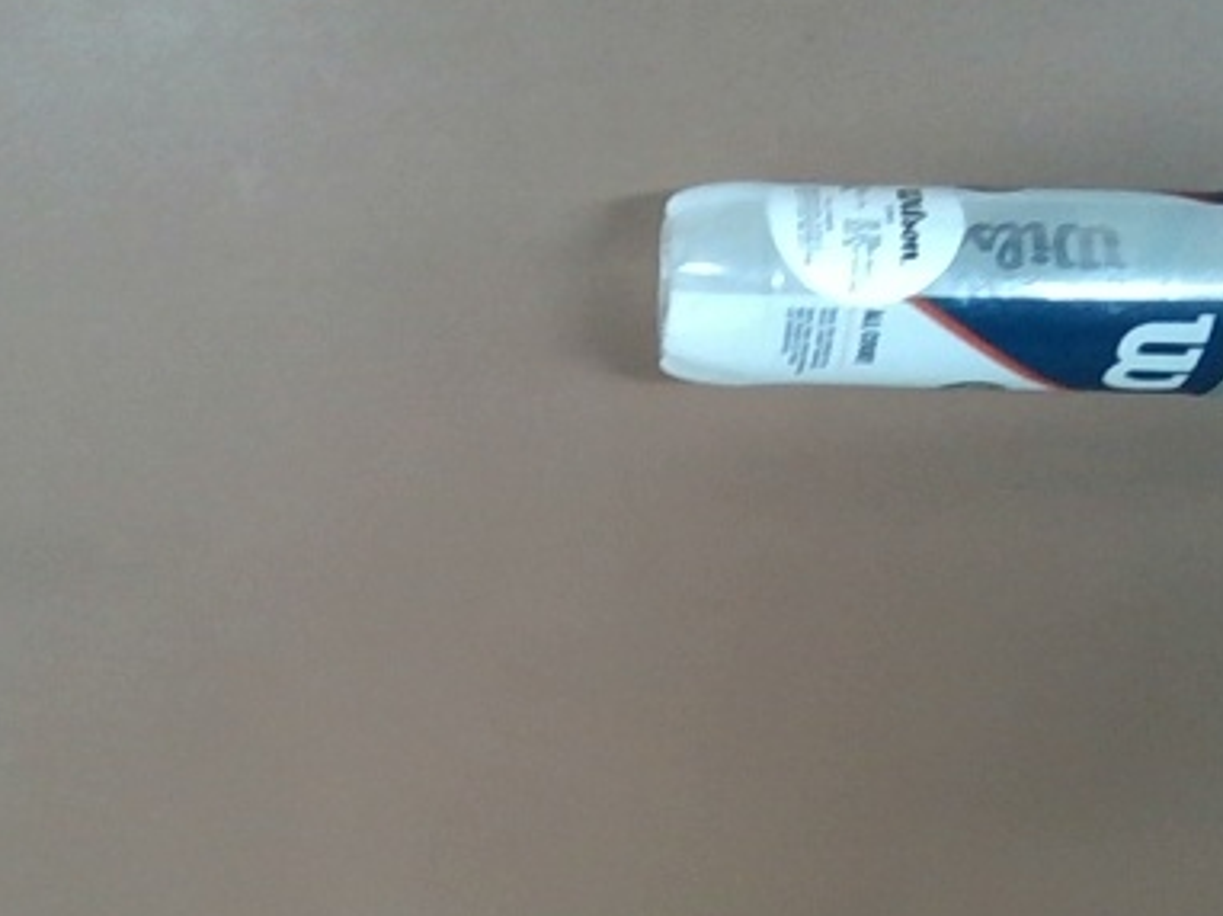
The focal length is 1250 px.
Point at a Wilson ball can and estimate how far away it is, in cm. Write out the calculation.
Position in the image: (965, 296)
Opposite edges: (963, 386), (969, 191)
Apparent size = √((969 − 963)² + (386 − 191)²) = 195 px
Physical size ≈ 6.9 cm
Depth = focal length × physical size ÷ apparent size = 1250 × 6.9 ÷ 195 = 44.2 cm
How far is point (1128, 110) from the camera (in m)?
0.476
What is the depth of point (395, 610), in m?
0.572
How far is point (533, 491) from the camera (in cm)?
54.7
